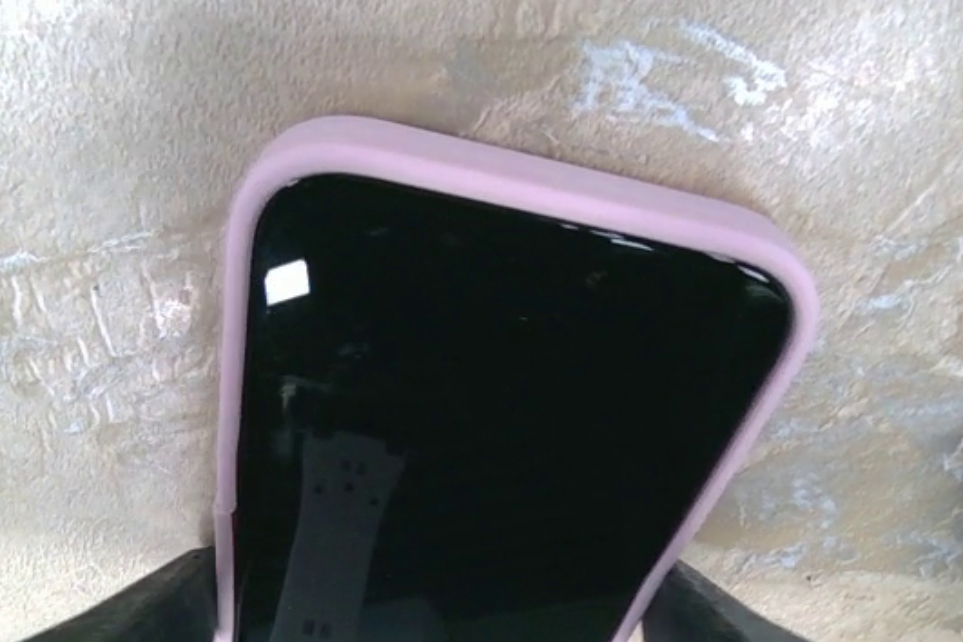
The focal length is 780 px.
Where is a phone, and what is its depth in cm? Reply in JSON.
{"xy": [517, 321], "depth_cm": 10.1}
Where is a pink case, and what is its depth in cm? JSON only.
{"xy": [341, 144], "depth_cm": 8.9}
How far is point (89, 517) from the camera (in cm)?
14.1
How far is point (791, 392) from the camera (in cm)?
12.0
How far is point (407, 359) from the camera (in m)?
0.10
